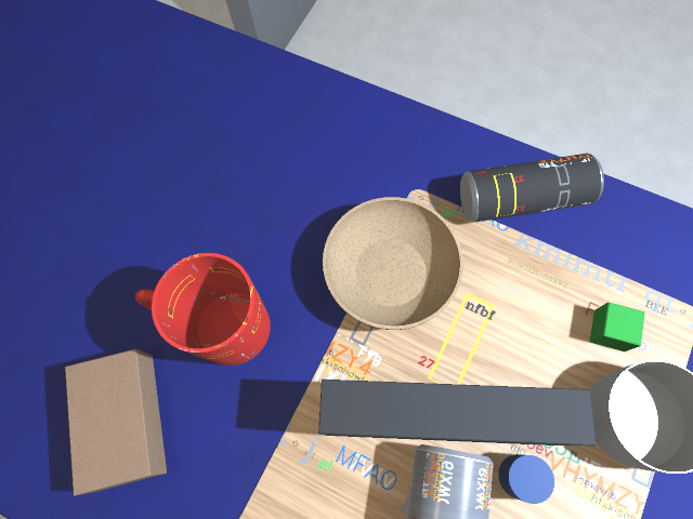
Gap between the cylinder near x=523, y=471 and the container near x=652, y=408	0.058 meters
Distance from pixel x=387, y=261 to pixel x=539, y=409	0.209 meters
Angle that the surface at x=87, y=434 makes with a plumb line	90°
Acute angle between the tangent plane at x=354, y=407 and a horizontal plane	0°
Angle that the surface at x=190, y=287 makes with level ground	88°
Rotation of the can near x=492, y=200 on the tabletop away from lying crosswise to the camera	9°
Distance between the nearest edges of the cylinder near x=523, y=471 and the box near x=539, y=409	0.009 meters
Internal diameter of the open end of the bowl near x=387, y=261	0.129 meters
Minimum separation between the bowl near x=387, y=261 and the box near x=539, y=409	0.054 meters
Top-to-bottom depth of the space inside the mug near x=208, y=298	0.101 meters
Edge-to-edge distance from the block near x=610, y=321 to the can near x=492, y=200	0.105 meters
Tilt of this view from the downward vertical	20°
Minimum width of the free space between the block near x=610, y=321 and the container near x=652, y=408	0.016 meters
